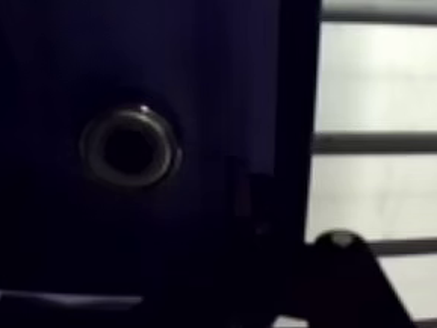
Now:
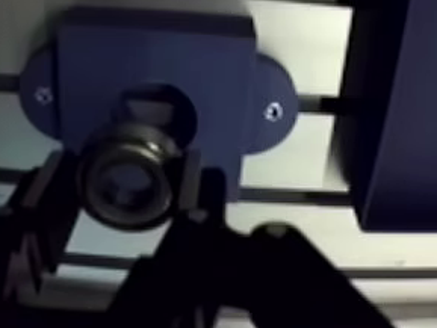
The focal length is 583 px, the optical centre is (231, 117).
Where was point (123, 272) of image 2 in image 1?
out of view
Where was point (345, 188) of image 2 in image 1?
out of view
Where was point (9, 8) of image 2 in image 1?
out of view
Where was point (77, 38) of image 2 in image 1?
out of view
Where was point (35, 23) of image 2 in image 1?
out of view
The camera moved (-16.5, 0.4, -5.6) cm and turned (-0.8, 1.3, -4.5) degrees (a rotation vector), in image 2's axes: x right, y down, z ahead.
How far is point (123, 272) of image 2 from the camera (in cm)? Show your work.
In image 1: out of view, so can't triangulate
Depth ≈ 29.7 cm
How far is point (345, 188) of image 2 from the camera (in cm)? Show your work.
In image 1: out of view, so can't triangulate
Depth ≈ 27.3 cm
